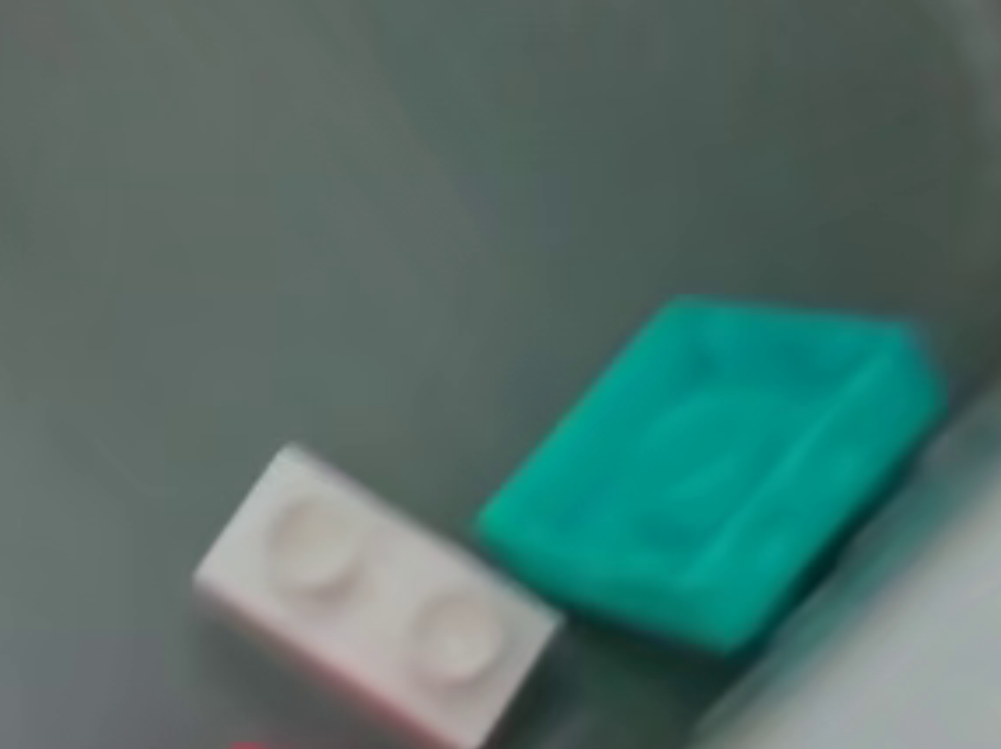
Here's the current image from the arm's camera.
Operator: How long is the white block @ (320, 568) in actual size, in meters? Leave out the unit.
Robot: 0.031
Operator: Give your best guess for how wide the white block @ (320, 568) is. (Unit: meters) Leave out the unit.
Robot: 0.017
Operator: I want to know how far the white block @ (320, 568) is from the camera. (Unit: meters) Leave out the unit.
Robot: 0.204
